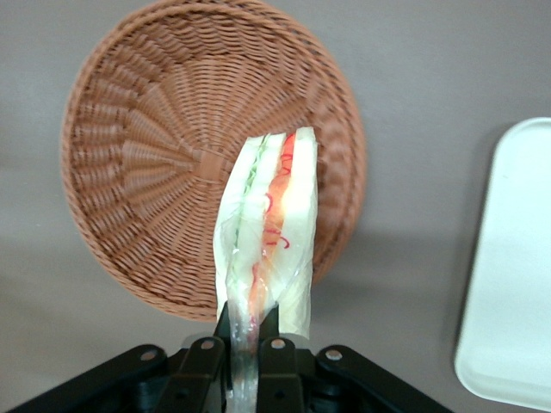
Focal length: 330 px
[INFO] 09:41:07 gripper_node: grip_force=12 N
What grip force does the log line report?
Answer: The log line reports a grip force of 12 N.
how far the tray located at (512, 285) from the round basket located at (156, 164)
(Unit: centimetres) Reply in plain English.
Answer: ~37.2 centimetres
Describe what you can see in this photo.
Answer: A black gripper at the bottom is at the end of a clear-wrapped item that looks like a sandwich, with white layers and an orange-red and green filling. Behind it is a round brown wicker basket, and a pale tray is partly visible on the right. Everything is seen against a plain grey surface.
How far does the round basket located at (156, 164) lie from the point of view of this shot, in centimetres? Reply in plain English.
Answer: Roughly 35.2 centimetres.
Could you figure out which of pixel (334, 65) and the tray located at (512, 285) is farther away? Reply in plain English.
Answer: I think the tray located at (512, 285).
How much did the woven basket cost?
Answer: Can't tell from the photo.
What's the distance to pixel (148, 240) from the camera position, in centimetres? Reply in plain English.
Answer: 36.7 centimetres, roughly.
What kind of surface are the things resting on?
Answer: A plain grey surface.
